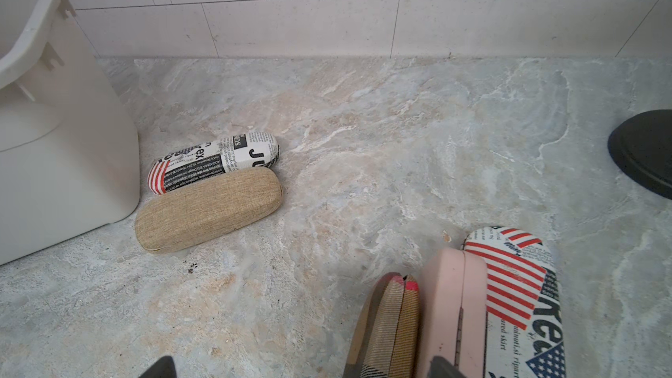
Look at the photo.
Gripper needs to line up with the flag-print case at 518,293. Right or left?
right
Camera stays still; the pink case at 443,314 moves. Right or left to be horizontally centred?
left
